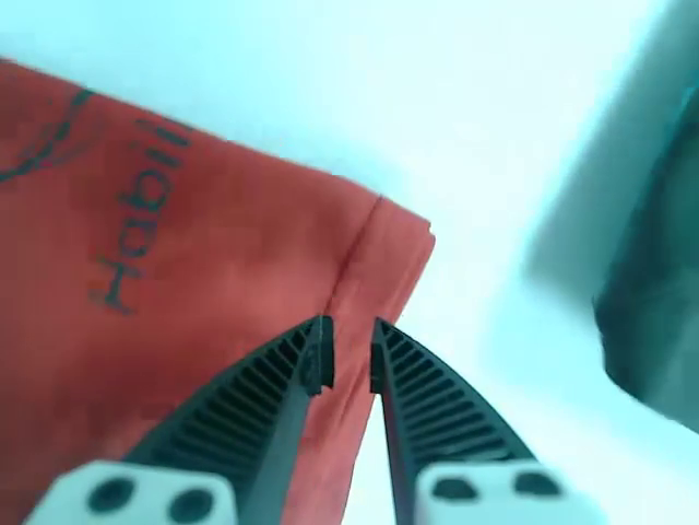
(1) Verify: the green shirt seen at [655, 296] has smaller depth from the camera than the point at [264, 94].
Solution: yep
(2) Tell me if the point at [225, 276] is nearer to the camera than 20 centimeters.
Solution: yep
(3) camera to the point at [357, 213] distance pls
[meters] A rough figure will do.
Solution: 0.16 meters
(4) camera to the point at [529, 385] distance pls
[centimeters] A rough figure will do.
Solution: 19 centimeters
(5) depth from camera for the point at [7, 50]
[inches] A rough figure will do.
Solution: 7 inches
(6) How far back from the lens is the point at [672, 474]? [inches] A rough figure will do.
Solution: 8 inches
